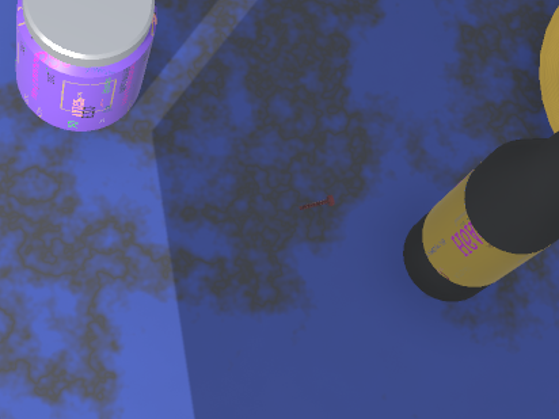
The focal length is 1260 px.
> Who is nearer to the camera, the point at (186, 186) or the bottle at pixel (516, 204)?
The bottle at pixel (516, 204)
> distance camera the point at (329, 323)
31.6 inches
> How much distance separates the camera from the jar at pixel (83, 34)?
27.8 inches
